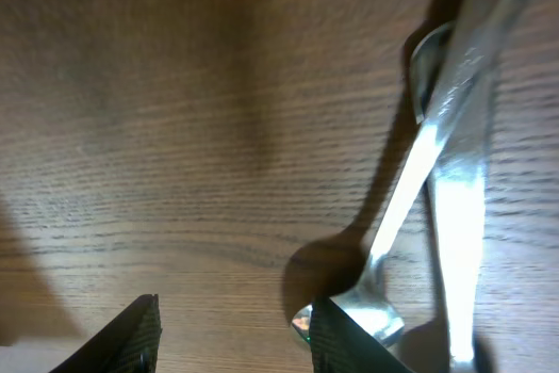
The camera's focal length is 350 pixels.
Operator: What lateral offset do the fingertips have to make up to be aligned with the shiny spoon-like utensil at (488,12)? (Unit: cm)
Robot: 6.2 centimetres to the right
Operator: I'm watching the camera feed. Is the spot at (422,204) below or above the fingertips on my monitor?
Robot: above
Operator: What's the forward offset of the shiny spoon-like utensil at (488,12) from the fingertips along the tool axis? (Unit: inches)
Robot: 0.8 inches
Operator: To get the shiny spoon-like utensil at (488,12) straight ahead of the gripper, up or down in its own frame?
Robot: up
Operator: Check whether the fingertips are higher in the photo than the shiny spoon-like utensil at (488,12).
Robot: no
